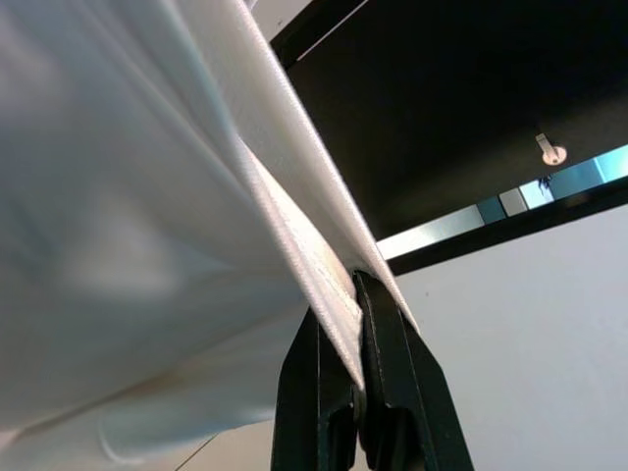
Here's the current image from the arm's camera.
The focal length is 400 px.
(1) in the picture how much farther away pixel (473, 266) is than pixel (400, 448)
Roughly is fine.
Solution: 89 centimetres
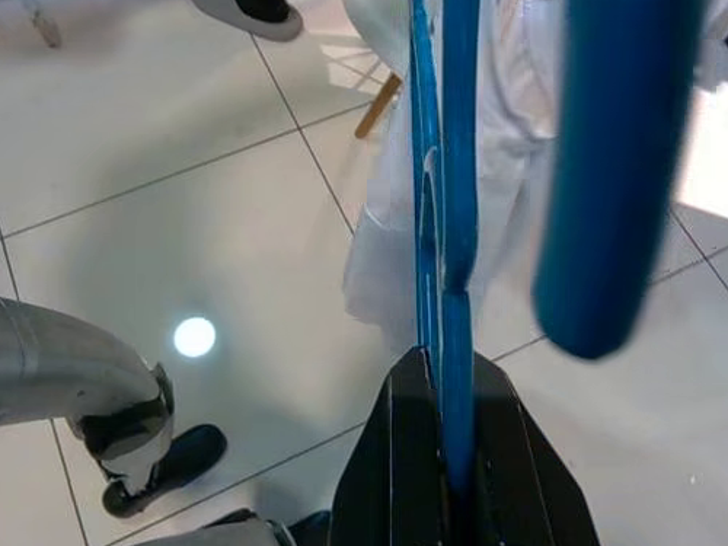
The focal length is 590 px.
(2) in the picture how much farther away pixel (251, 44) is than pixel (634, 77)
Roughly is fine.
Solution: 106 centimetres
